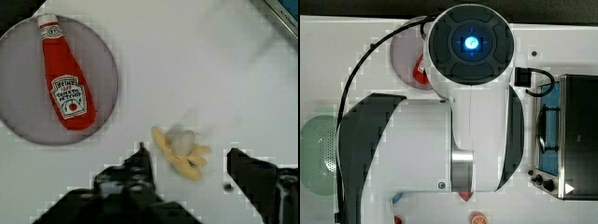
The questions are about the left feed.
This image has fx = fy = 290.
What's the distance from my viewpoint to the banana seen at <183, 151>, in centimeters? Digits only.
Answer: 54.9
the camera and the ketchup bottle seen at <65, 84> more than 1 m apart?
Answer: No
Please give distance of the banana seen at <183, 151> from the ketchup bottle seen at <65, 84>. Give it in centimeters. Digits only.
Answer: 24.9
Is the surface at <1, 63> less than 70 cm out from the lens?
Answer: Yes
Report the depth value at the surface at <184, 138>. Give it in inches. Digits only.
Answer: 21.6
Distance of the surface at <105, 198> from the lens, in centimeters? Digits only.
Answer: 11.0
